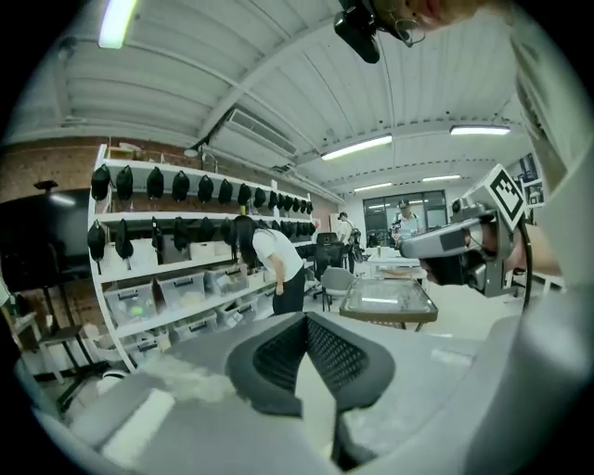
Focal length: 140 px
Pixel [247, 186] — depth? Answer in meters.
1.47 metres from the camera.
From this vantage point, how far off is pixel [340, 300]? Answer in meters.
Roughly 2.13 metres.
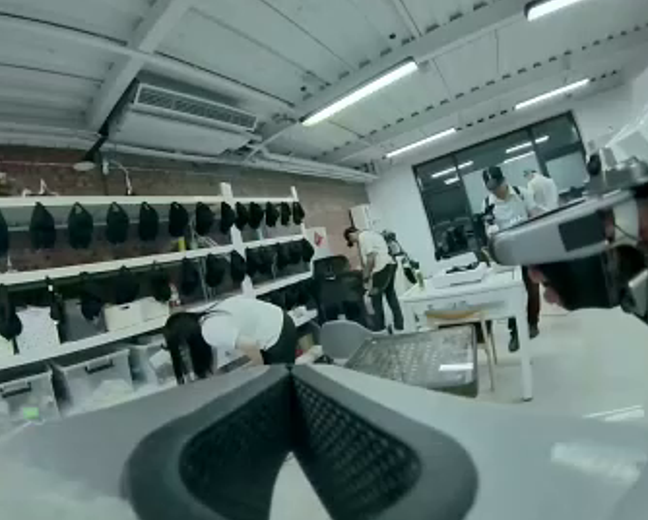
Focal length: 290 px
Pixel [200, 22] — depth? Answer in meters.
1.40 metres from the camera.
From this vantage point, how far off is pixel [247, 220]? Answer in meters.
Roughly 2.41 metres.
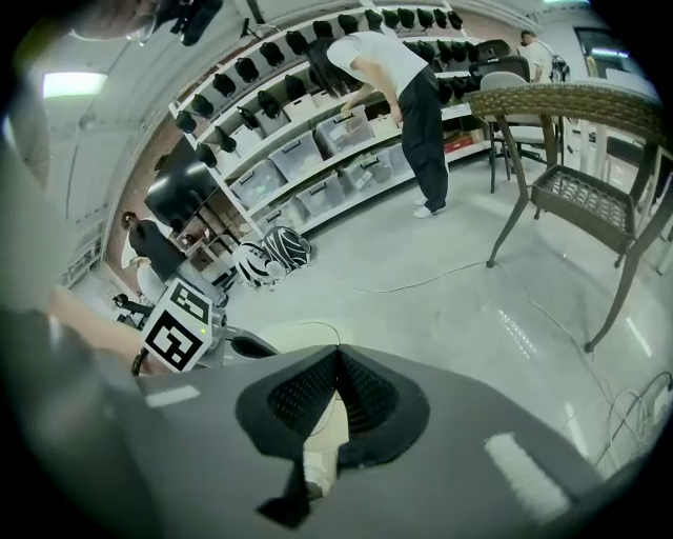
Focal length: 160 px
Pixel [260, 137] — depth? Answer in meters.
1.01 metres from the camera.
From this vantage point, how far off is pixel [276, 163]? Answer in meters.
Roughly 1.18 metres.
